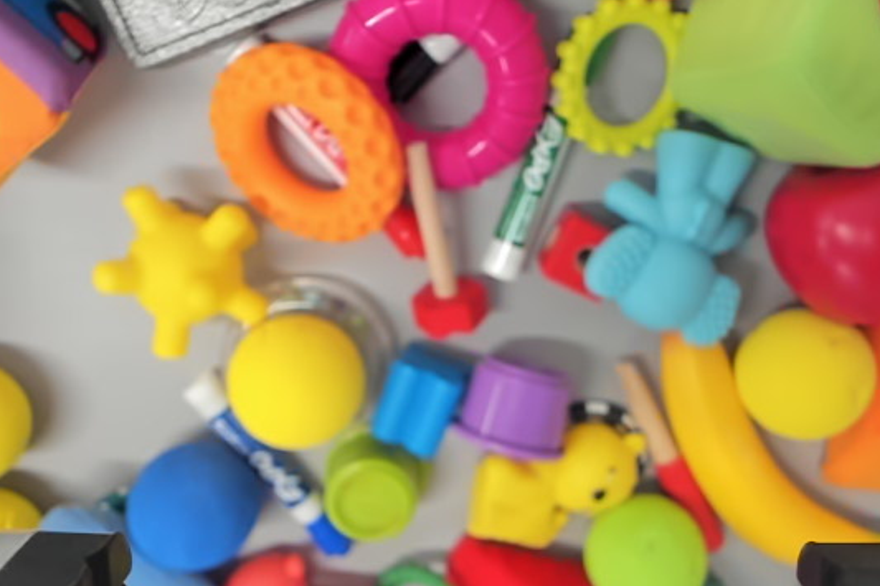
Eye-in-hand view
**Question:** Grasp planning: width of the purple cup at (515, 406) in m? Reply in plain English.
**Answer:** Best guess: 0.050 meters.

**Question:** Report the depth value at the grey bin at (35, 302). (in m) Reply in plain English.
**Answer:** Looks like 0.411 meters.

**Question:** Set the gripper width for the yellow ball at (294, 378): how wide is it in m? Reply in plain English.
**Answer:** About 0.062 meters across.

**Question:** Which object has the greater depth, the red apple at (864, 235) or the blue peg at (420, 400)? Reply in plain English.
**Answer:** Looks like the blue peg.

**Question:** Which is farther away in this picture, the yellow duck at (558, 482) or the yellow spiky star at (182, 266)? Reply in plain English.
**Answer:** The yellow duck is deeper.

